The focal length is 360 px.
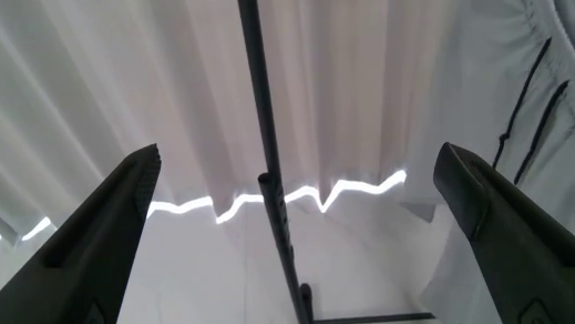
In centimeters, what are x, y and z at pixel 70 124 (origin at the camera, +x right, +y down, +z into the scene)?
(-74.0, -12.7, 119.5)

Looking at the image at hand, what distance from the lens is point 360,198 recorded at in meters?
1.462

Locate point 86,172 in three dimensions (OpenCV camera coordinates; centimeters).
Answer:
(-77.7, 4.1, 136.2)

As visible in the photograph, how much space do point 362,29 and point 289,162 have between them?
1.923 feet

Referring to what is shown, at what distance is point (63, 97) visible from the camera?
111.6cm

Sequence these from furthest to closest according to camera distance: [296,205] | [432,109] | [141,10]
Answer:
[296,205] > [141,10] > [432,109]

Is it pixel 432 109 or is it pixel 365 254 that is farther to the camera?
pixel 365 254

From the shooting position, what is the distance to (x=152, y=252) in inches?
53.76

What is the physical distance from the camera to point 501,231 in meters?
0.092

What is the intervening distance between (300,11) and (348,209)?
76.0 cm

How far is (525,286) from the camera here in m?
0.084

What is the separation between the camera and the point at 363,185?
58.84 inches

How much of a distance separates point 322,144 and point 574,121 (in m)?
0.943

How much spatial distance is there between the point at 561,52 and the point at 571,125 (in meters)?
0.090

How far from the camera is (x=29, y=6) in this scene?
36.01 inches

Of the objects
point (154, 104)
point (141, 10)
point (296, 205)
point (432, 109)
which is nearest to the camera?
point (432, 109)

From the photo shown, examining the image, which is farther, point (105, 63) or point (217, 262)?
point (217, 262)

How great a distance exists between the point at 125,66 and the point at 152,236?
0.682m

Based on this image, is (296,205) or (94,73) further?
(296,205)

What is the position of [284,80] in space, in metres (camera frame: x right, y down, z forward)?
(-0.011, -0.263, 1.175)

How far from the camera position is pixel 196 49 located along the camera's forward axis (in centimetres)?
108.4

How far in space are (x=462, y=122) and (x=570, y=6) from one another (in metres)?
0.193

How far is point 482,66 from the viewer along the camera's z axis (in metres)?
0.479
